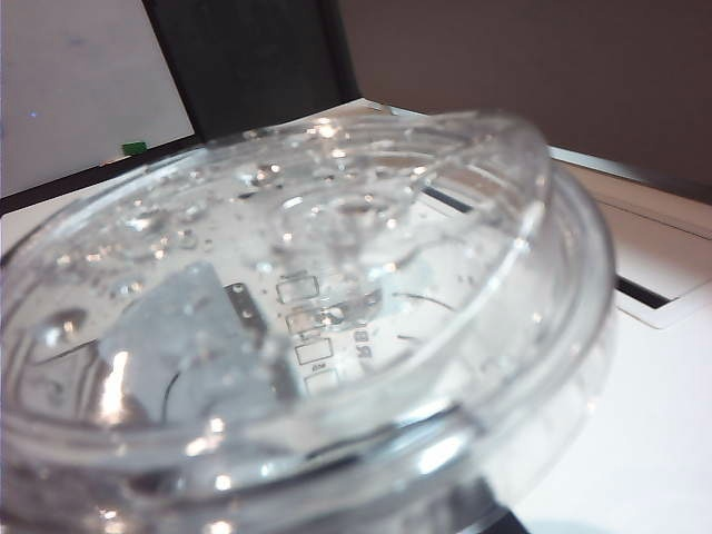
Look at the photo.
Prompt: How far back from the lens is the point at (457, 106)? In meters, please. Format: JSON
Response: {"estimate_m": 0.688}

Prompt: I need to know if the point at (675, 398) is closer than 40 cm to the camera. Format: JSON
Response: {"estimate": true}

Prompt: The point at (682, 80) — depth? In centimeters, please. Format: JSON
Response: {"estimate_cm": 38.0}

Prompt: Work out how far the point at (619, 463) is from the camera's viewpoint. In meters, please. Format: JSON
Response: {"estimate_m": 0.239}

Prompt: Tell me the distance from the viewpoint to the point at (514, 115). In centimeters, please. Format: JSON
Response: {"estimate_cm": 58.6}

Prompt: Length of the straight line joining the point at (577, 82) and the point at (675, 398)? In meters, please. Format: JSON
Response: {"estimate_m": 0.325}

